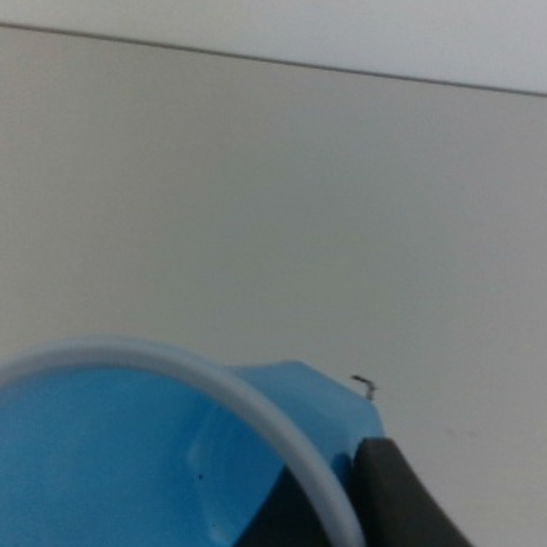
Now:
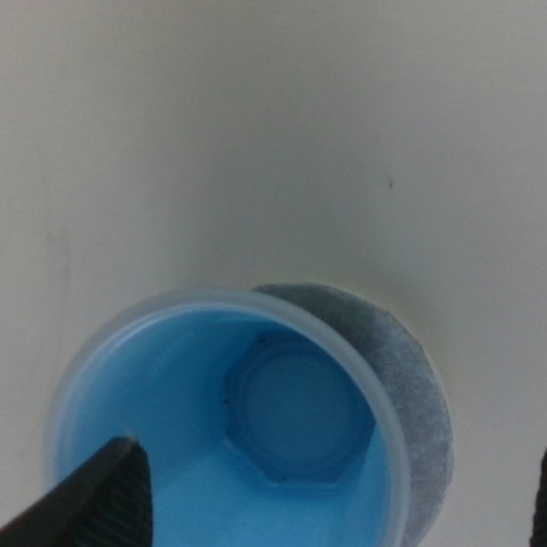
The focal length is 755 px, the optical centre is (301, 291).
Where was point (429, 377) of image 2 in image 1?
out of view
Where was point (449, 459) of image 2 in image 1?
out of view
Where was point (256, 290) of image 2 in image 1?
out of view
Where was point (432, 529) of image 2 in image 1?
out of view
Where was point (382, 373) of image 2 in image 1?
out of view
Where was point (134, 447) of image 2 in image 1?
on the gripper
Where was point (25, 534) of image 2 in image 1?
on the gripper
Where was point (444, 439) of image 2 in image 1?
out of view
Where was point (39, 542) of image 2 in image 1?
on the gripper
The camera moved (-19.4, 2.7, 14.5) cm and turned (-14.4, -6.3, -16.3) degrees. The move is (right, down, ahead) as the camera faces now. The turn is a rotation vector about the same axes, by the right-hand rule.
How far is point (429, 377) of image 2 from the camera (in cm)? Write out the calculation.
Same point in image 1: out of view, so can't triangulate
Depth ≈ 21.6 cm
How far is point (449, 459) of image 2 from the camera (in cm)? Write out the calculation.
Same point in image 1: out of view, so can't triangulate
Depth ≈ 21.8 cm
